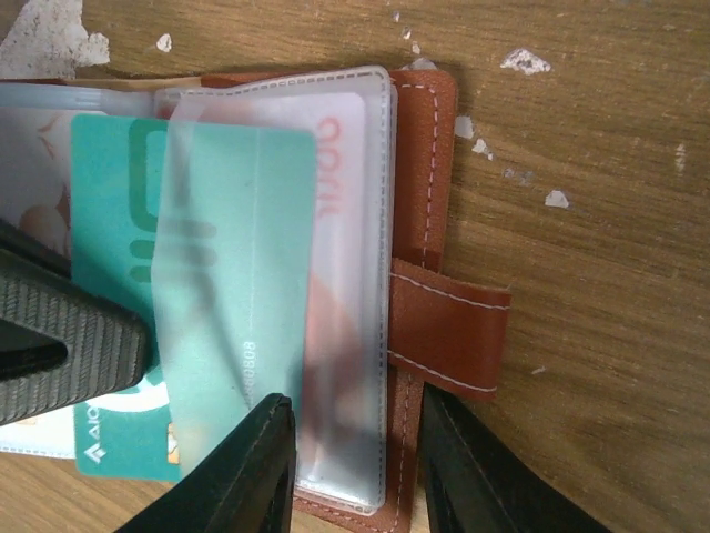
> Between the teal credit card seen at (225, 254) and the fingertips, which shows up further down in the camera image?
The fingertips
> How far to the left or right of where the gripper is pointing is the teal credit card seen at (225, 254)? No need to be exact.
Left by 3 centimeters
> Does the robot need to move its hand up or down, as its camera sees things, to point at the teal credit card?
Up
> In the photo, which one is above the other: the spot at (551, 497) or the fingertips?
The fingertips
